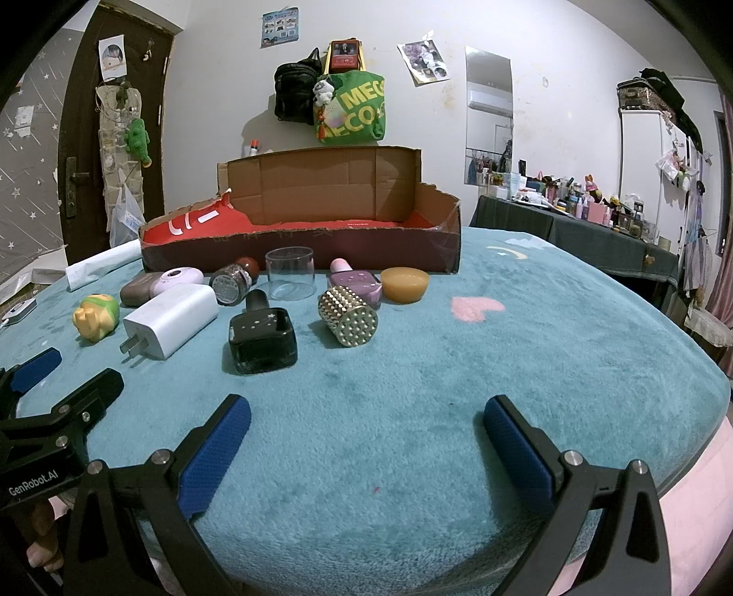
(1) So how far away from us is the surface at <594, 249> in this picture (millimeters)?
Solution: 820 millimeters.
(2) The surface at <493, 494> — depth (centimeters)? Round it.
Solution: 7 centimeters.
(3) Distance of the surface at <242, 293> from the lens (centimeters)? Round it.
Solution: 20 centimeters.
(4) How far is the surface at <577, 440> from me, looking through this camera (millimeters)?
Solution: 87 millimeters.
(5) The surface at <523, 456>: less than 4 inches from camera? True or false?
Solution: True.
